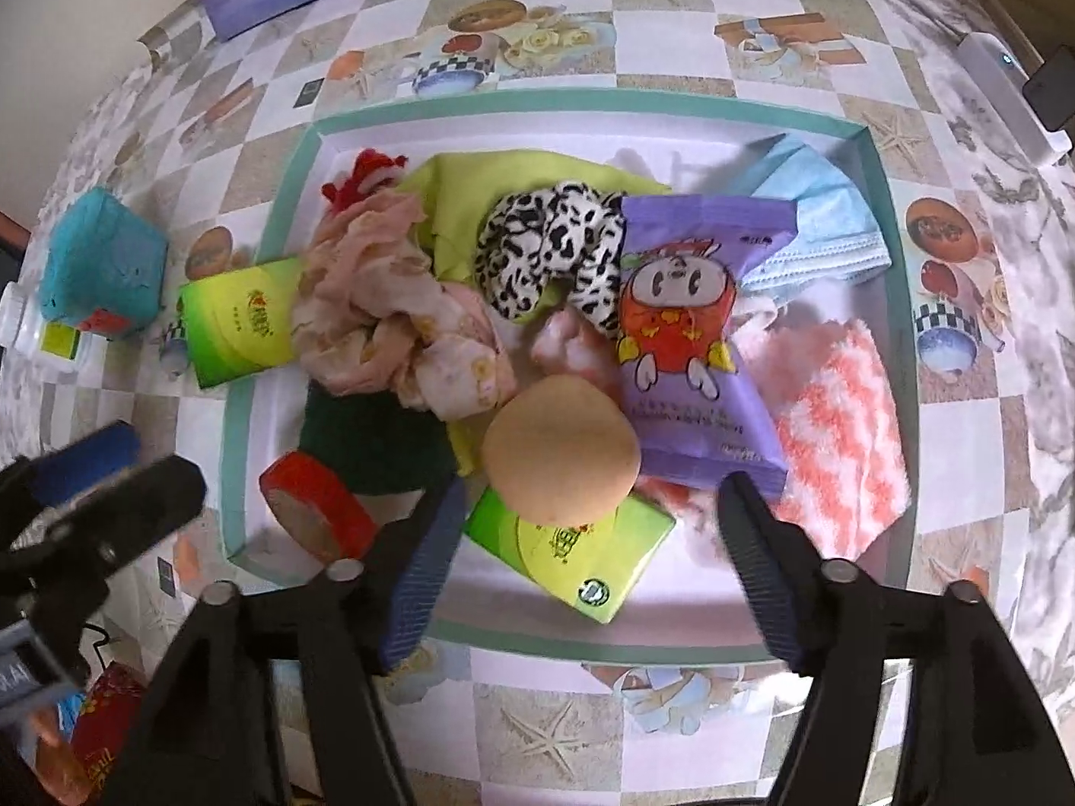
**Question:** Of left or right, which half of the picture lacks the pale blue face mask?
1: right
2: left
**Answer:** 2

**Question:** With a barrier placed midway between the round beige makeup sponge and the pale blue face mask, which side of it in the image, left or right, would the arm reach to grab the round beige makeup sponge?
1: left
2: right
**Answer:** 1

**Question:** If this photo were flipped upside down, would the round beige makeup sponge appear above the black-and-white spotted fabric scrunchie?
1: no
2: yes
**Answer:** 2

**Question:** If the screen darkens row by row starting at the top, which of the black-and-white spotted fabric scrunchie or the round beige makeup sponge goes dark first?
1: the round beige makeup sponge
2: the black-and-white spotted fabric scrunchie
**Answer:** 2

